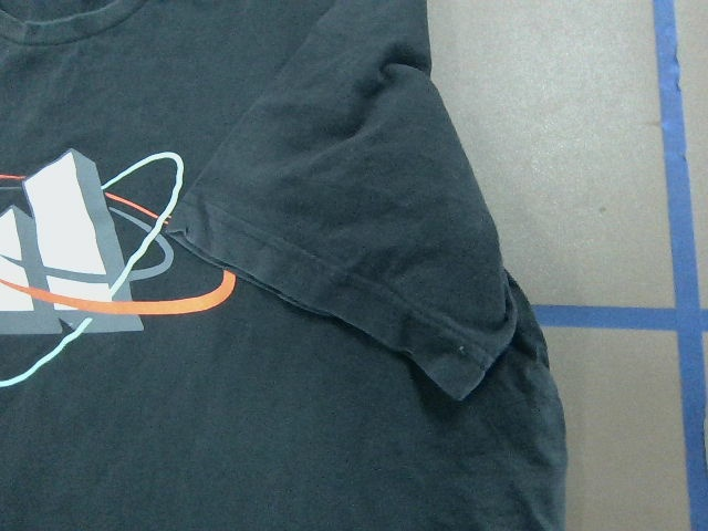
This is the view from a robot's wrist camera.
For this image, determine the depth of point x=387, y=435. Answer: Approximately 234 mm.
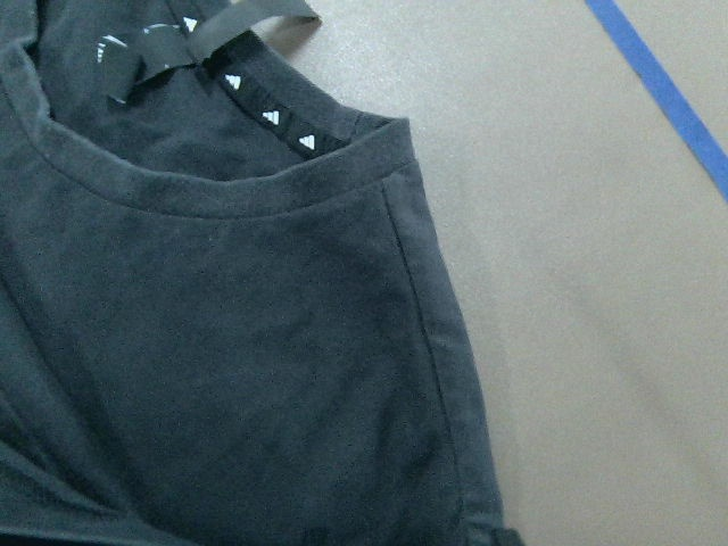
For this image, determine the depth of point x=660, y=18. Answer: Approximately 198 mm.
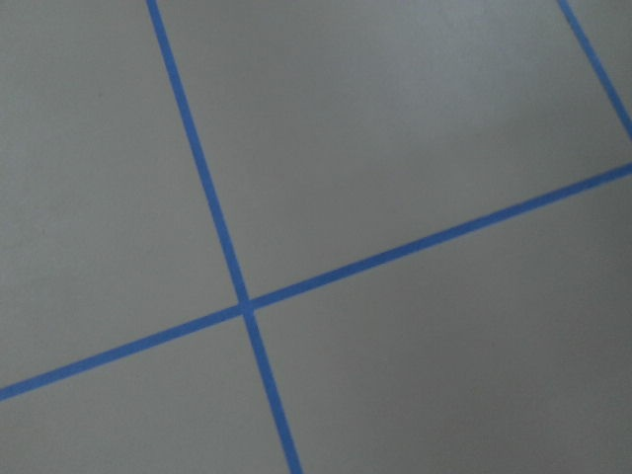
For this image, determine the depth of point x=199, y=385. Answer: Approximately 393 mm.
